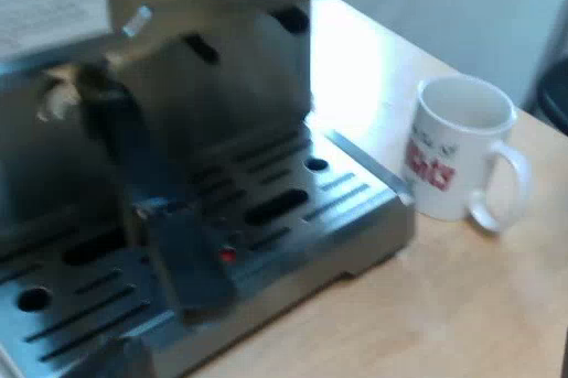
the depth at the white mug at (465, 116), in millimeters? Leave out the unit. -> 585
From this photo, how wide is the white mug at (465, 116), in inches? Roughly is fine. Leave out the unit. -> 4
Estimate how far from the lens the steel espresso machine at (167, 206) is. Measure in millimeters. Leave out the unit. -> 249
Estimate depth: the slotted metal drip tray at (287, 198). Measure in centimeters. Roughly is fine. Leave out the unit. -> 48
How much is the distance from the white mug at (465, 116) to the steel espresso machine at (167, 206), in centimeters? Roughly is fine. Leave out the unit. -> 39
